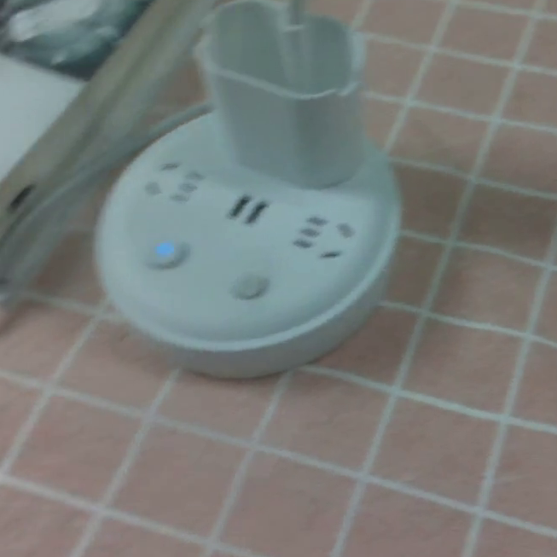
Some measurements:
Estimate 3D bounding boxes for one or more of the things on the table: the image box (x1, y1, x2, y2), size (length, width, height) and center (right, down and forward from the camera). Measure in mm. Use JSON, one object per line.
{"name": "white round power strip", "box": [96, 113, 401, 378], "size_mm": [127, 112, 31], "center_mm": [-13, -11, 348]}

